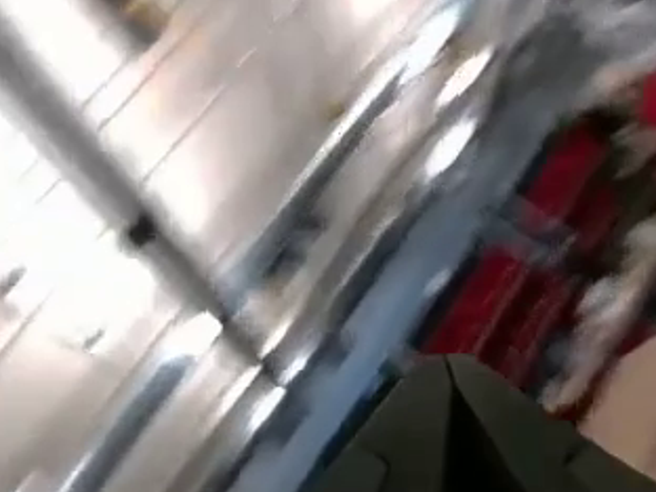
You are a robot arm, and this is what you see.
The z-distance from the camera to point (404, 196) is 5.19 meters.
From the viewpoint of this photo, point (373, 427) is 0.08 meters away.
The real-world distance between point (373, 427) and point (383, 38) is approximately 4.31 meters.
